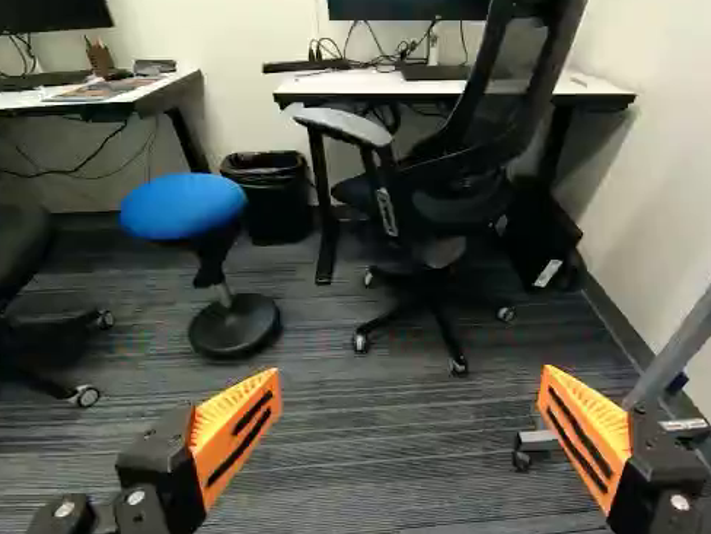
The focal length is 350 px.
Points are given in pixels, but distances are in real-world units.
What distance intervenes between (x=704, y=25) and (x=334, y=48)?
49.69 inches

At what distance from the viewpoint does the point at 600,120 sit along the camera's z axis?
1339 millimetres

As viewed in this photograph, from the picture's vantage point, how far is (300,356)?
1.283m

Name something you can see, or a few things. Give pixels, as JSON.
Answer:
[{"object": "mesh-backed chair", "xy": [455, 204]}]

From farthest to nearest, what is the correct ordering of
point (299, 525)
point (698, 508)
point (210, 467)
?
point (299, 525)
point (210, 467)
point (698, 508)

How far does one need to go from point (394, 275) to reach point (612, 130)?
1038 mm

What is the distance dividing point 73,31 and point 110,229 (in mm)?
954

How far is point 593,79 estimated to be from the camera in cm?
132.8

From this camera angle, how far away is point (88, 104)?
3.948 feet

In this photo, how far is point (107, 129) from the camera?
72.85 inches

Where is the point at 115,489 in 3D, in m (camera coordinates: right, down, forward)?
(-0.642, 0.601, 0.962)

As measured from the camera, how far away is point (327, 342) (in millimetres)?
1325

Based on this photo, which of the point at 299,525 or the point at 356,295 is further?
the point at 356,295

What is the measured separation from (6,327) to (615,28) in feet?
8.282

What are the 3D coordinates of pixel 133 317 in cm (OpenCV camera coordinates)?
(-89.6, 21.3, 152.8)

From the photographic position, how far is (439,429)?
0.992 metres

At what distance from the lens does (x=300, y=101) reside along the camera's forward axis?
118.4cm
